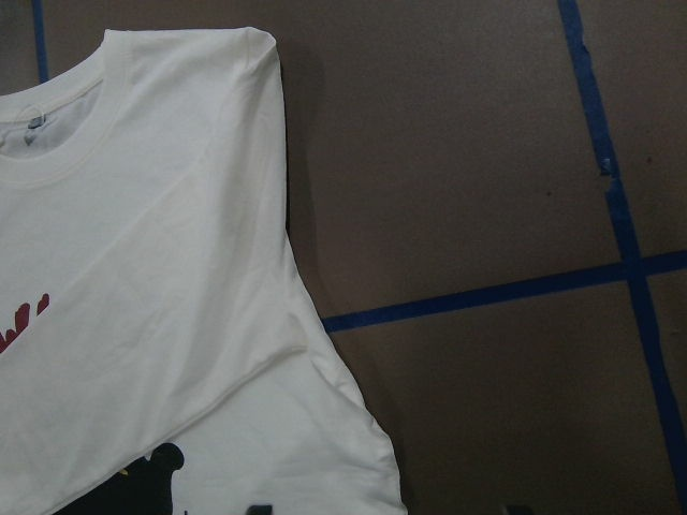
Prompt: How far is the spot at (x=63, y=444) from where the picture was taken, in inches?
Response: 15.1 inches

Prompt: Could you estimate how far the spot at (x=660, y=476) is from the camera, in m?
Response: 0.263 meters

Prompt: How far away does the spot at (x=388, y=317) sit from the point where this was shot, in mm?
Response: 314 millimeters

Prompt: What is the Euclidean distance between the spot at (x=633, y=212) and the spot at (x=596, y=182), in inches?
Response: 1.0 inches

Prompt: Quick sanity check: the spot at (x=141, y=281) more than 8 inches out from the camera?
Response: yep

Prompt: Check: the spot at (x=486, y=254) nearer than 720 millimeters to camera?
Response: yep

